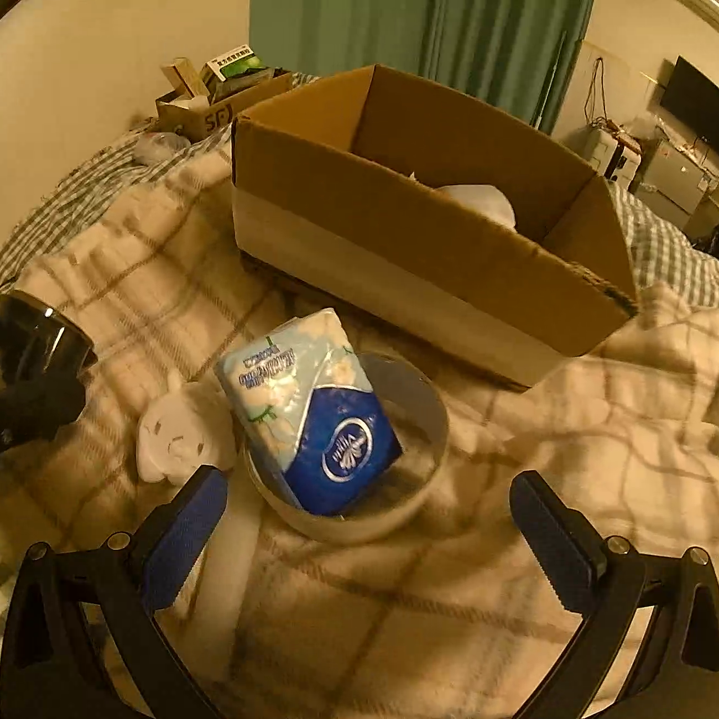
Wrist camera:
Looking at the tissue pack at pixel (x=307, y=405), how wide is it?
2.1 inches
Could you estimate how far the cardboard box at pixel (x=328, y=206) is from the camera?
5.6 inches
